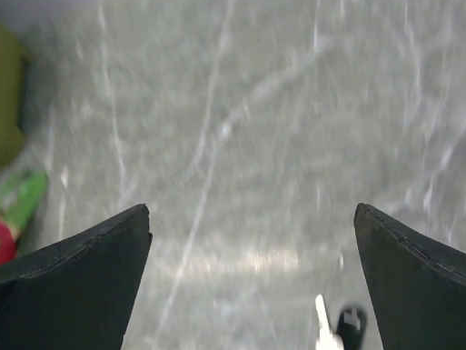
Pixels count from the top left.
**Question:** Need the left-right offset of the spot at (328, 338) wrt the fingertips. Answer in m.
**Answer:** 0.060 metres right

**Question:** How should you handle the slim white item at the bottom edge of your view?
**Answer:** Pinch it lightly, without knocking its dark neighbour.

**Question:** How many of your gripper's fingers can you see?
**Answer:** Two of my gripper's fingers are visible.

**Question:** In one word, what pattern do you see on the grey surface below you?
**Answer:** Marbled

